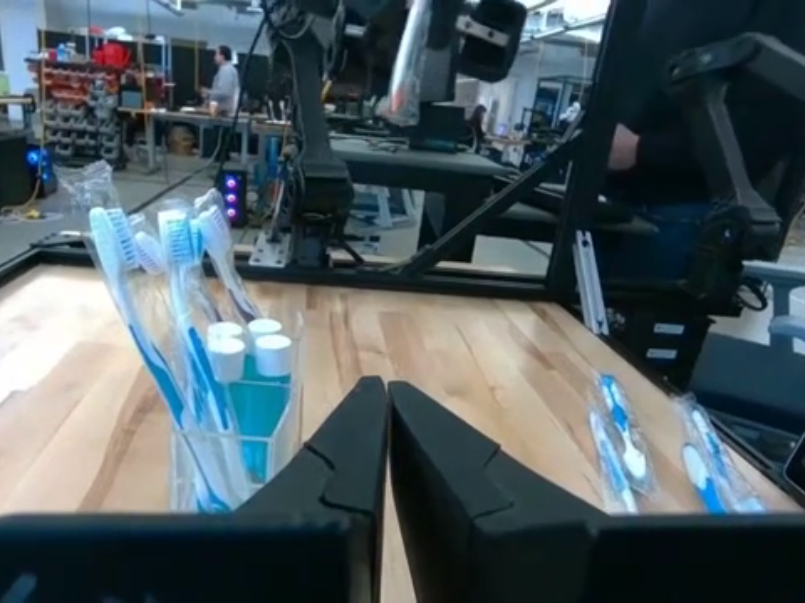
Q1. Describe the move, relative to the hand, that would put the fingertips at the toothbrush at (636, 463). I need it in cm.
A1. I'd say 21.2 centimeters right, 19.0 centimeters down and 24.3 centimeters forward.

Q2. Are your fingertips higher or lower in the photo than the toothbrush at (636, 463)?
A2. In the photo, the fingertips appear higher than the toothbrush at (636, 463).

